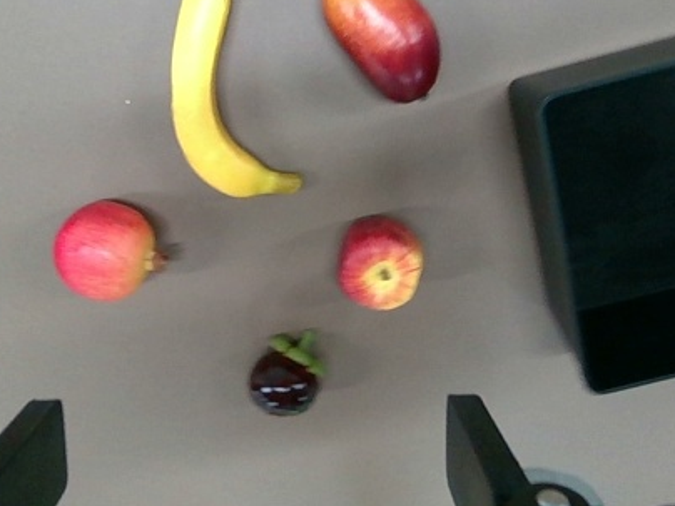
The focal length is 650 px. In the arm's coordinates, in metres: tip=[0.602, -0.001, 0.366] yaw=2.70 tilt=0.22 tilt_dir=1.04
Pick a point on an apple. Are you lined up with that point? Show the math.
Apple: pixel (383, 259)
Going straight down, the gripper lands at: (296, 103)
Error right in the image ≈ 0.066 m
Error up in the image ≈ -0.110 m
Image right, in the arm's axes = (cos(yaw), sin(yaw)) = (cos(2.70), sin(2.70)) = (-0.904, 0.427)
Image up, in the arm's axes = (-sin(yaw), cos(yaw)) = (-0.427, -0.904)
Move = error right · image right + error up · image up = 0.066 · (-0.904, 0.427) + (-0.110) · (-0.427, -0.904) = (-0.013, 0.128) m
Goal = tip + move = (0.602, -0.001) + (-0.013, 0.128) = (0.589, 0.127) m
Length of the move = √((-0.013)² + 0.128²) = 0.129 m
Lined up (within 0.02 m)? 0.129 ≥ 0.02, so no
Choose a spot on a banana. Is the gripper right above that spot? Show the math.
Banana: pixel (197, 86)
Going straight down, the gripper lands at: (296, 103)
Error right in the image ≈ -0.072 m
Error up in the image ≈ 0.022 m
Image right, in the arm's axes = (cos(yaw), sin(yaw)) = (cos(2.70), sin(2.70)) = (-0.904, 0.427)
Image up, in the arm's axes = (-sin(yaw), cos(yaw)) = (-0.427, -0.904)
Move = error right · image right + error up · image up = -0.072 · (-0.904, 0.427) + 0.022 · (-0.427, -0.904) = (0.056, -0.051) m
Goal = tip + move = (0.602, -0.001) + (0.056, -0.051) = (0.658, -0.052) m
Length of the move = √(0.056² + (-0.051)²) = 0.076 m
Lined up (within 0.02 m)? 0.076 ≥ 0.02, so no
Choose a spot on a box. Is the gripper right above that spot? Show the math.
Box: pixel (548, 177)
Going straight down, the gripper lands at: (296, 103)
Error right in the image ≈ 0.177 m
Error up in the image ≈ -0.038 m
Image right, in the arm's axes = (cos(yaw), sin(yaw)) = (cos(2.70), sin(2.70)) = (-0.904, 0.427)
Image up, in the arm's axes = (-sin(yaw), cos(yaw)) = (-0.427, -0.904)
Move = error right · image right + error up · image up = 0.177 · (-0.904, 0.427) + (-0.038) · (-0.427, -0.904) = (-0.144, 0.110) m
Goal = tip + move = (0.602, -0.001) + (-0.144, 0.110) = (0.458, 0.109) m
Length of the move = √((-0.144)² + 0.110²) = 0.181 m
Lined up (within 0.02 m)? 0.181 ≥ 0.02, so no
